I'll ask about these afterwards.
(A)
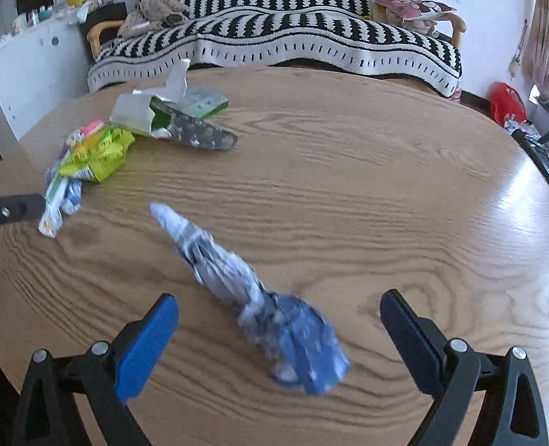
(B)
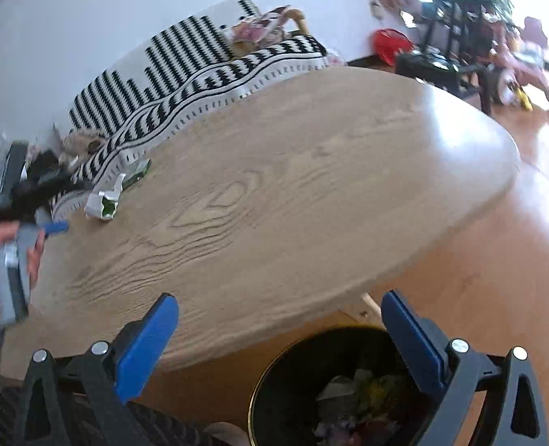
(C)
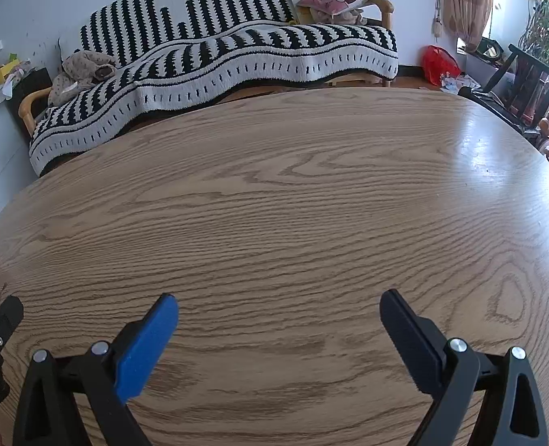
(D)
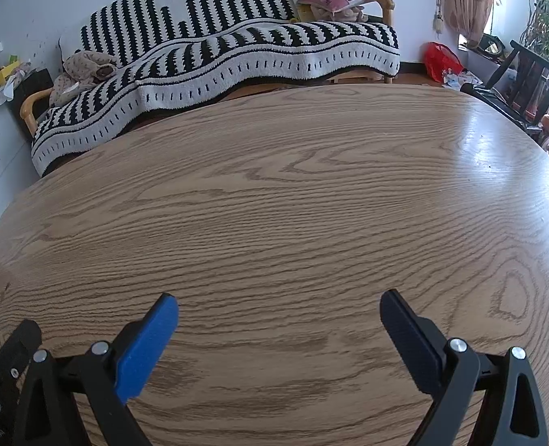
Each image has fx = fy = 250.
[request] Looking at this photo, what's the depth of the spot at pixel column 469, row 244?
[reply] 6.0 inches from the camera.
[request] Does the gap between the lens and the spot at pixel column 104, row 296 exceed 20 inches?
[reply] no
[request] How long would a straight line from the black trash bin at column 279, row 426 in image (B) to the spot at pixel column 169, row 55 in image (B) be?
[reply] The distance is about 70.3 inches.
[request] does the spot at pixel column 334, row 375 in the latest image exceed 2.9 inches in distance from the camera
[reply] yes
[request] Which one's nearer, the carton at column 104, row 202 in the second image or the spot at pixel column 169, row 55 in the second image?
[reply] The carton at column 104, row 202 in the second image sits closer.
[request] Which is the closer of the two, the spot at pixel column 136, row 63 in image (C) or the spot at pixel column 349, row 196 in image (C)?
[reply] The spot at pixel column 349, row 196 in image (C) is in front.
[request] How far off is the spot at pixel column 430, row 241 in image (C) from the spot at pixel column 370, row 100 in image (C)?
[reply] Around 10.2 inches, point to point.
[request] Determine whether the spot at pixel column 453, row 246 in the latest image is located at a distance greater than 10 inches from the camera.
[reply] no
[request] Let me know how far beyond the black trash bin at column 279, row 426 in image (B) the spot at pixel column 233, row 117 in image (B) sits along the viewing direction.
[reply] The spot at pixel column 233, row 117 in image (B) is farther by 6.0 inches.
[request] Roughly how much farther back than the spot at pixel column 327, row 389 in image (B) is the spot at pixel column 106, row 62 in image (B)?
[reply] Roughly 29.9 inches.
